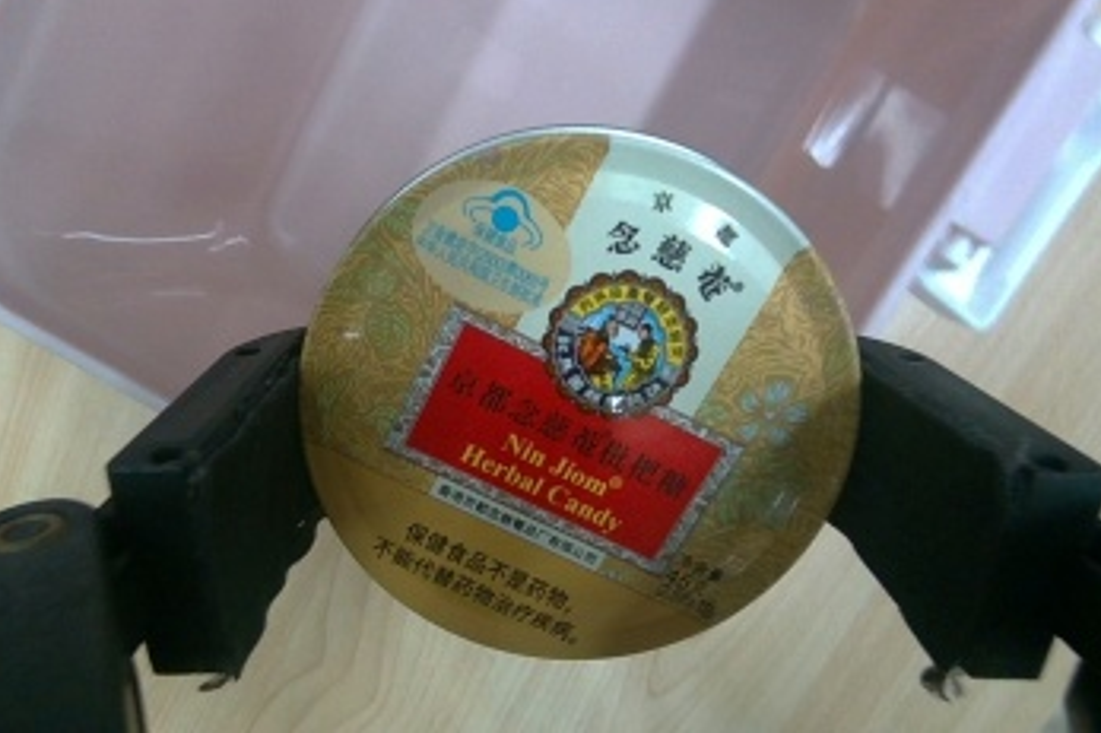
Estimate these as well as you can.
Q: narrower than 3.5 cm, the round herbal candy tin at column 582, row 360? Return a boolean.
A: false
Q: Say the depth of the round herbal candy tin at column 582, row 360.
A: 3.2 in
